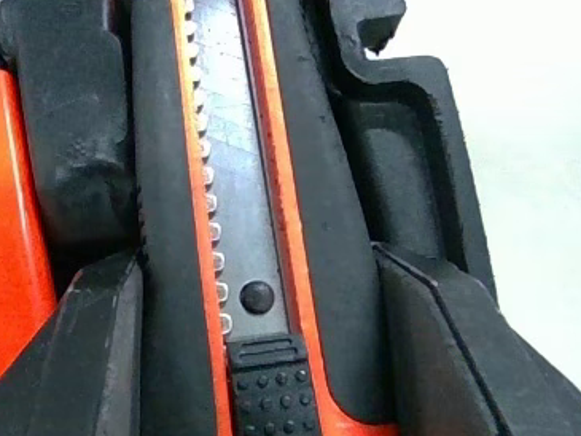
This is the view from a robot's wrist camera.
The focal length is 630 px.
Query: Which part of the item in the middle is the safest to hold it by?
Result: Handle
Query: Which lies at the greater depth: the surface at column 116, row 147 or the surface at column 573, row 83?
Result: The surface at column 573, row 83 sits farther back.
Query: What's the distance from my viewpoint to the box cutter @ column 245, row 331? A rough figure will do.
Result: Around 94 millimetres.
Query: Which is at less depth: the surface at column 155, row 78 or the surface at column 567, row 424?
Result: The closer one is the surface at column 567, row 424.
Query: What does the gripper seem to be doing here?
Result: Picking up or putting away a box cutter
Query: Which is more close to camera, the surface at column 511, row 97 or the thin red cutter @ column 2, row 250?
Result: The nearer one is the thin red cutter @ column 2, row 250.
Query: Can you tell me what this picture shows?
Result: A close-up of an orange and black box cutter between two dark gripper fingers, with a molded black tray around it and a shiny orange object at the left edge.
